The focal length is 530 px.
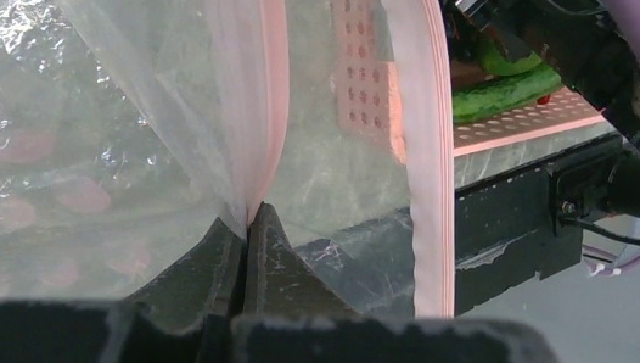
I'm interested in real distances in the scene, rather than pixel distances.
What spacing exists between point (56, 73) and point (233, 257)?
0.794 feet

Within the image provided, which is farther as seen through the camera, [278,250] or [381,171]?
[381,171]

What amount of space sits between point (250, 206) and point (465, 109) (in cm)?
26.7

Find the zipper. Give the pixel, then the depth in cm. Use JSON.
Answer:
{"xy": [267, 99], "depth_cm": 14.1}

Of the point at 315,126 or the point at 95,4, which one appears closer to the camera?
the point at 95,4

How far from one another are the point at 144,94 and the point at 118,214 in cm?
7.8

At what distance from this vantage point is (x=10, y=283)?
0.996 feet

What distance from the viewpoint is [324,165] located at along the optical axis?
39.2cm

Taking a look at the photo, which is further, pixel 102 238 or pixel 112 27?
pixel 102 238

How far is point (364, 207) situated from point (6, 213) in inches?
9.97

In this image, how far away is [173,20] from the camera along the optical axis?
12.46 inches

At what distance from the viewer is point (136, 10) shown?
0.992 feet

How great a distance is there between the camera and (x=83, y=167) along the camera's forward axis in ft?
1.010

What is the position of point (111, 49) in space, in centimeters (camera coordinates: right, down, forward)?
(-12.4, -7.9, 29.9)

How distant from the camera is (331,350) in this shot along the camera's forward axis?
0.109 ft

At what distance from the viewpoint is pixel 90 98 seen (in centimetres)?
30.0

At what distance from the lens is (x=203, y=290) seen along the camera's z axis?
0.278ft

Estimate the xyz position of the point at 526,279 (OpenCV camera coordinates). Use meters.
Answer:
(0.204, 0.097, 0.548)
